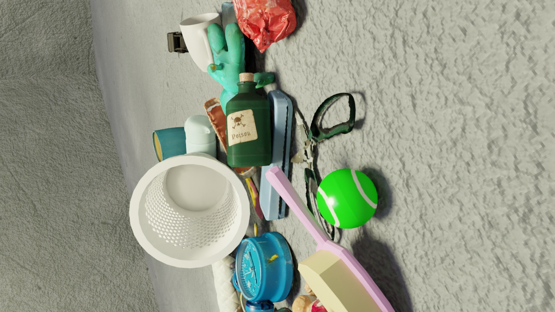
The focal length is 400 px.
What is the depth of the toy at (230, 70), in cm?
61.7
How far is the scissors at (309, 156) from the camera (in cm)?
49.9
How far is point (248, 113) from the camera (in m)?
0.536
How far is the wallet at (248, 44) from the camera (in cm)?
65.6
